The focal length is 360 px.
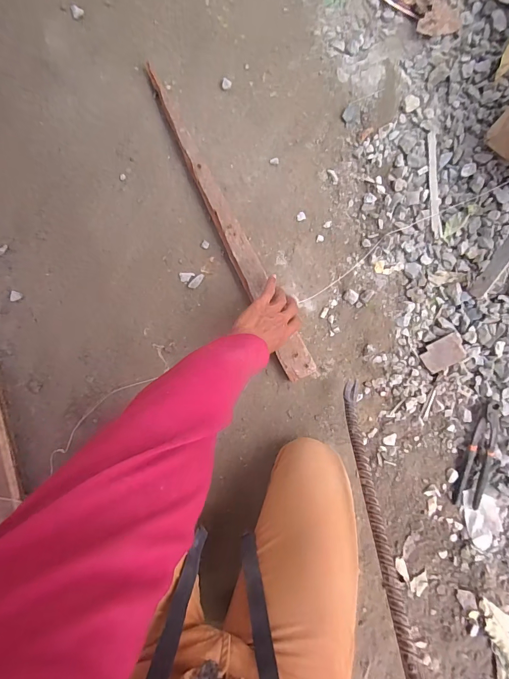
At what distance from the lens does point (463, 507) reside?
0.72 metres

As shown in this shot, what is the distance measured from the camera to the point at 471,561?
2.392ft

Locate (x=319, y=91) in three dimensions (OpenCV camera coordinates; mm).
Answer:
(123, -465, 672)

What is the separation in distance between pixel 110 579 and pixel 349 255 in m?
0.64

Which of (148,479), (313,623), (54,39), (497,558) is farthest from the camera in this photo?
(497,558)

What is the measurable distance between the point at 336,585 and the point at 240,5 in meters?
0.98

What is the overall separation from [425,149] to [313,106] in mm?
224

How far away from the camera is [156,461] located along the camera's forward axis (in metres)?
0.22

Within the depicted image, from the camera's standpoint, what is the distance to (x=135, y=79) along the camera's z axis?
2.110ft

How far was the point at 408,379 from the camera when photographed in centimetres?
70.3

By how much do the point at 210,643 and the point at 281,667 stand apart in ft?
0.29

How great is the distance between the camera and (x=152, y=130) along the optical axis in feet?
2.13

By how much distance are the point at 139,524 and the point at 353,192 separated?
2.194 ft

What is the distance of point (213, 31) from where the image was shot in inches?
25.80

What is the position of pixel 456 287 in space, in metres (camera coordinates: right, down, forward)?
(0.381, -0.099, 0.676)

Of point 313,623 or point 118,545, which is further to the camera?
point 313,623

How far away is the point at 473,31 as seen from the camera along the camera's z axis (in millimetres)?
655

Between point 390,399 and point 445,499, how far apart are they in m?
0.23

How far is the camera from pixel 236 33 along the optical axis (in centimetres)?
65.9

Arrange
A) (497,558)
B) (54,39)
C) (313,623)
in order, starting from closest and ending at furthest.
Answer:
1. (313,623)
2. (54,39)
3. (497,558)

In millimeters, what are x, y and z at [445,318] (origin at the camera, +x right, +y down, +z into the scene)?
(367, -40, 689)

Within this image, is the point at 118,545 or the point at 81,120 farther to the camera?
the point at 81,120

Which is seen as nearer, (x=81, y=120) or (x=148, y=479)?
(x=148, y=479)
